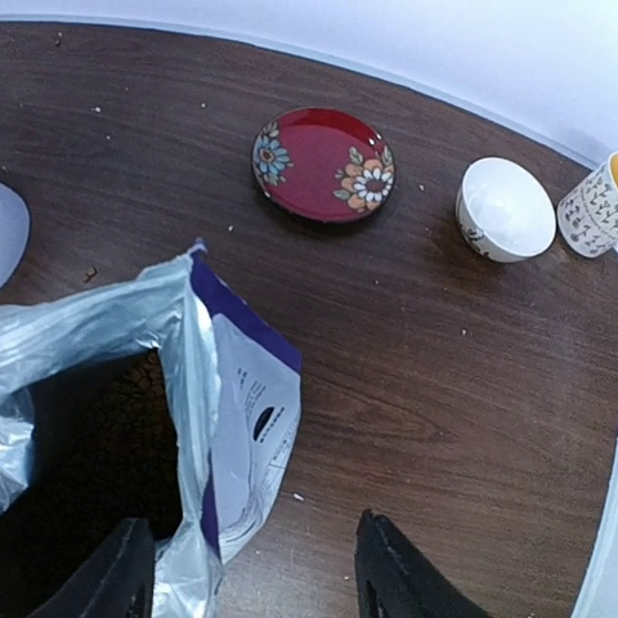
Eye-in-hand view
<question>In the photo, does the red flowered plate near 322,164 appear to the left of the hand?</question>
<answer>no</answer>
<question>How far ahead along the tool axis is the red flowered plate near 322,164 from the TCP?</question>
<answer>42.7cm</answer>
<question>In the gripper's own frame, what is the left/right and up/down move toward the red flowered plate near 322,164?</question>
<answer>8.0cm right and 4.5cm up</answer>
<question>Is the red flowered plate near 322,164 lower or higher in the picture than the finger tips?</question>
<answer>higher</answer>
